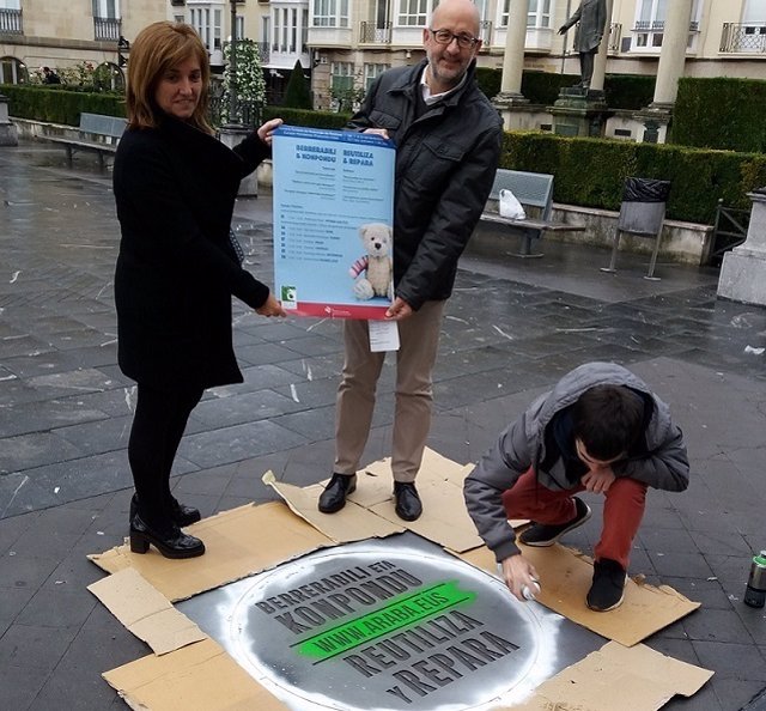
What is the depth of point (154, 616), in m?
2.836
